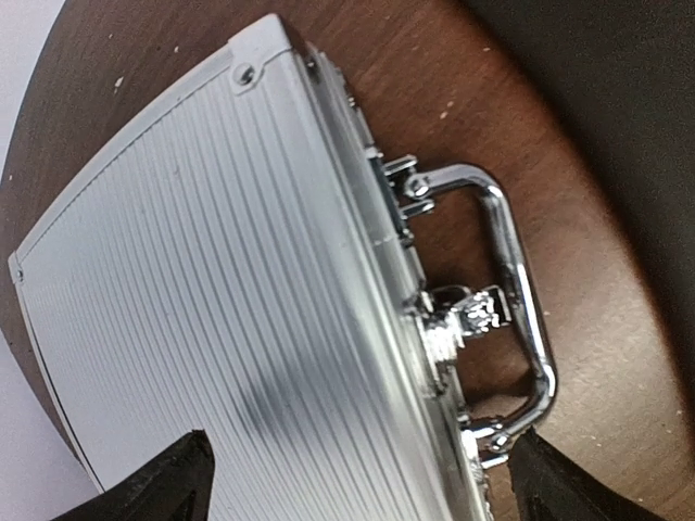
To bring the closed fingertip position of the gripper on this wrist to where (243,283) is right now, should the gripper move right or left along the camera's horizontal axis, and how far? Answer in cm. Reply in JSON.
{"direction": "left", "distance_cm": 3.1}

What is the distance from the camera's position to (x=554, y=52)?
0.352 ft

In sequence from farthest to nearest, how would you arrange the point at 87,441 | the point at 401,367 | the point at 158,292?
the point at 87,441 → the point at 158,292 → the point at 401,367

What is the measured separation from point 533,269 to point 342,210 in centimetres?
8.6

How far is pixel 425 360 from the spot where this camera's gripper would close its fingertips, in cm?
3.3

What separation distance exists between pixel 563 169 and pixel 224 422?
14.9 centimetres

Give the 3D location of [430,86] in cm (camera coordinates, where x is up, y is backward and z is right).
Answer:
(7.3, -13.0, 2.9)

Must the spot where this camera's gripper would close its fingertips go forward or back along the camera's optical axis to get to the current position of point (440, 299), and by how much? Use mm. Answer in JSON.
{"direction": "forward", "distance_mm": 37}

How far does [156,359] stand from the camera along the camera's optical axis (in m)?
0.111

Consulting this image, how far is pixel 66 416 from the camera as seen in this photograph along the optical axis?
0.480 ft

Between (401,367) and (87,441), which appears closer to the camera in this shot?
(401,367)

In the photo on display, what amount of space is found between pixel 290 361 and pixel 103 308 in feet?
0.278

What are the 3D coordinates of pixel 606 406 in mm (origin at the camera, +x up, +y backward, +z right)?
(-59, -125, 107)

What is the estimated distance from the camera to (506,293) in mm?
126

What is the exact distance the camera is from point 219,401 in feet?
0.341

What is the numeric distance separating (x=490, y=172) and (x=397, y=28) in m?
0.072

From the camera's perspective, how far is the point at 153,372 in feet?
0.369

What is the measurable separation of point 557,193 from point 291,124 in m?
0.100

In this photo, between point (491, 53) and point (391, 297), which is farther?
point (491, 53)

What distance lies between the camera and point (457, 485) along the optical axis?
0.315 feet

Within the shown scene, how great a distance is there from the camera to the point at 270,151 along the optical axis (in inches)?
3.38

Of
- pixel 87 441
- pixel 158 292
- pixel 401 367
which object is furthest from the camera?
pixel 87 441

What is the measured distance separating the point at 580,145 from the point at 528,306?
0.212 feet

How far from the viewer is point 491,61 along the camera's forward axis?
0.398ft

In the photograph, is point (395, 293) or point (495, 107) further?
point (495, 107)

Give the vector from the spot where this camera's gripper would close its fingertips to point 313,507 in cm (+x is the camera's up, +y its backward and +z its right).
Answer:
(-2.4, -0.6, -1.5)

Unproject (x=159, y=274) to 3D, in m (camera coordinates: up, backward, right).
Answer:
(-0.001, -0.104, -0.063)
